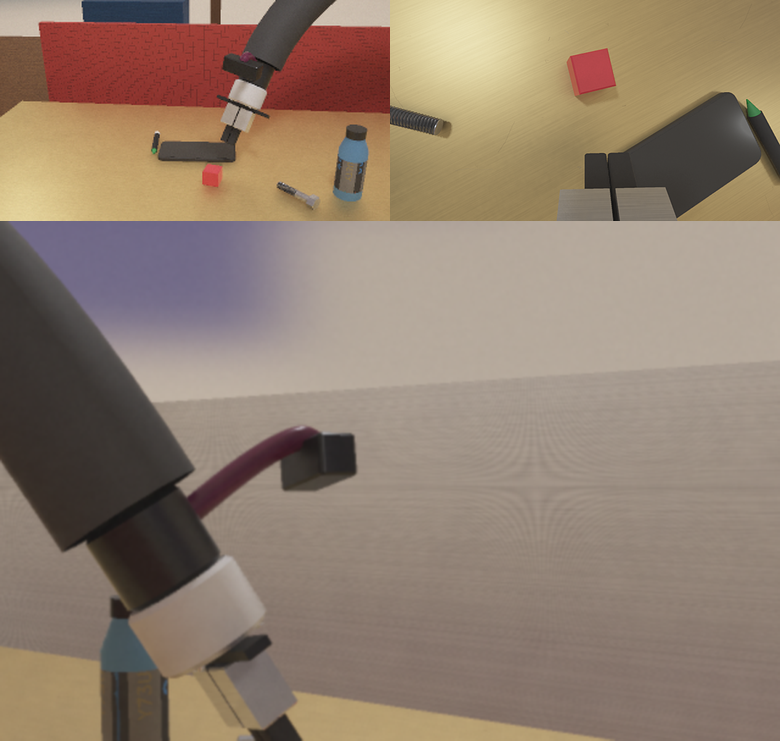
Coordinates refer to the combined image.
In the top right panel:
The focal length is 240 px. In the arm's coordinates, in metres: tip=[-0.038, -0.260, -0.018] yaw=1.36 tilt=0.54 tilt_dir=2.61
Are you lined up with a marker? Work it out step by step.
Marker: at (765, 133)
Where the gripper would land: (590, 146)
Gap right in the picture ≈ 0.151 m
Gap up in the picture ≈ 0.004 m
Picture right, in the arm's axes = (cos(yaw), sin(yaw)) = (cos(1.36), sin(1.36)) = (0.209, 0.978)
Picture up, in the arm's axes = (-sin(yaw), cos(yaw)) = (-0.978, 0.209)
Move = gap right · picture right + gap up · picture up = 0.151 · (0.209, 0.978) + 0.004 · (-0.978, 0.209) = (0.028, 0.149) m
New position = tip + move = (-0.038, -0.260) + (0.028, 0.149) = (-0.010, -0.111) m
Length of the move = √(0.028² + 0.149²) = 0.152 m
Lined up (within 0.02 m)? 0.152 ≥ 0.02, so no
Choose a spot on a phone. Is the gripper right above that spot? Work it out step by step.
Phone: at (697, 153)
Where the gripper would land: (590, 146)
Gap right in the picture ≈ 0.088 m
Gap up in the picture ≈ -0.009 m
Picture right, in the arm's axes = (cos(yaw), sin(yaw)) = (cos(1.36), sin(1.36)) = (0.209, 0.978)
Picture up, in the arm's axes = (-sin(yaw), cos(yaw)) = (-0.978, 0.209)
Move = gap right · picture right + gap up · picture up = 0.088 · (0.209, 0.978) + (-0.009) · (-0.978, 0.209) = (0.027, 0.084) m
New position = tip + move = (-0.038, -0.260) + (0.027, 0.084) = (-0.011, -0.176) m
Length of the move = √(0.027² + 0.084²) = 0.088 m
Lined up (within 0.02 m)? 0.088 ≥ 0.02, so no
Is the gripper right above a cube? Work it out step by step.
Cube: at (591, 72)
Where the gripper would land: (590, 146)
Gap right in the picture ≈ -0.002 m
Gap up in the picture ≈ 0.055 m
Picture right, in the arm's axes = (cos(yaw), sin(yaw)) = (cos(1.36), sin(1.36)) = (0.209, 0.978)
Picture up, in the arm's axes = (-sin(yaw), cos(yaw)) = (-0.978, 0.209)
Move = gap right · picture right + gap up · picture up = -0.002 · (0.209, 0.978) + 0.055 · (-0.978, 0.209) = (-0.054, 0.010) m
New position = tip + move = (-0.038, -0.260) + (-0.054, 0.010) = (-0.092, -0.250) m
Length of the move = √((-0.054)² + 0.010²) = 0.055 m
Lined up (within 0.02 m)? 0.055 ≥ 0.02, so no
